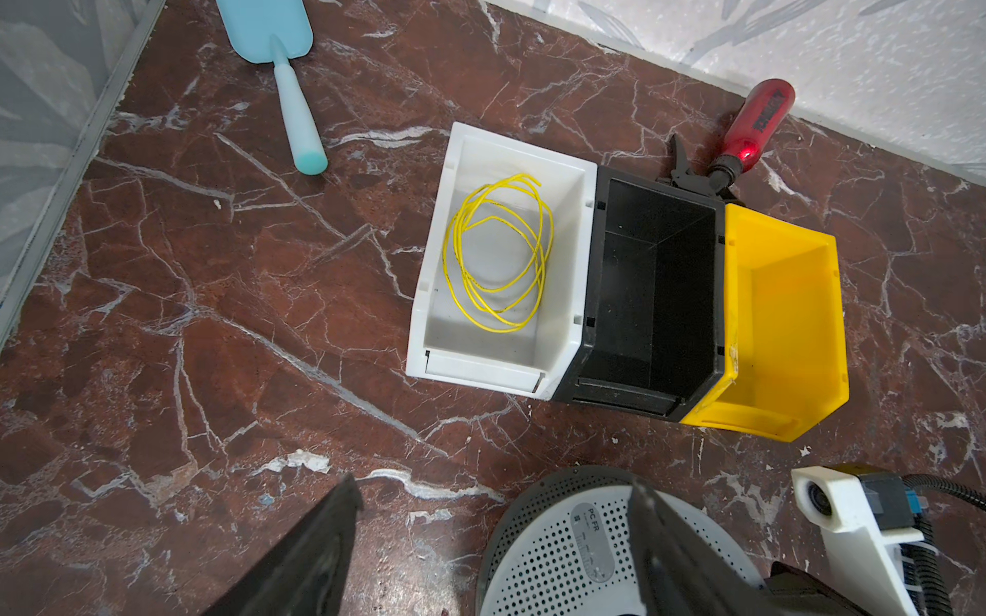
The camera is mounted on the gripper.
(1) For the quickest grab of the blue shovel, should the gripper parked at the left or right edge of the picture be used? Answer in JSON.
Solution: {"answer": "left"}
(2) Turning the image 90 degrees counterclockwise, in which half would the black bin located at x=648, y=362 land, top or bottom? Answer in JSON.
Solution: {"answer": "top"}
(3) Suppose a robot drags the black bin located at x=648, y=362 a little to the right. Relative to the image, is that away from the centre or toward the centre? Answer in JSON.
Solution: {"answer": "away from the centre"}
